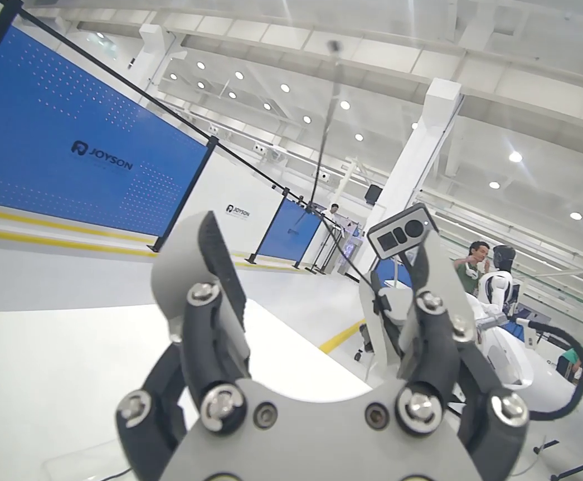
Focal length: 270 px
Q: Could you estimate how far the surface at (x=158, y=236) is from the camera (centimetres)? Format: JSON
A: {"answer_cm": 249.5}
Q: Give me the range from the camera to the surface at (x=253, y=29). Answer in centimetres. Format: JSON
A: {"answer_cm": 461.2}
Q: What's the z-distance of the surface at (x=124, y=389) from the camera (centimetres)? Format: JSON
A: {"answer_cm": 34.7}
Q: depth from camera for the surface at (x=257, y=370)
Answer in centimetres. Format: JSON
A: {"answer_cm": 50.9}
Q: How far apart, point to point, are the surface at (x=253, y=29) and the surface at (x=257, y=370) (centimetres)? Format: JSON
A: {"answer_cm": 579.4}
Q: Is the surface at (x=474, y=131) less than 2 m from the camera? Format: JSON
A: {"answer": false}
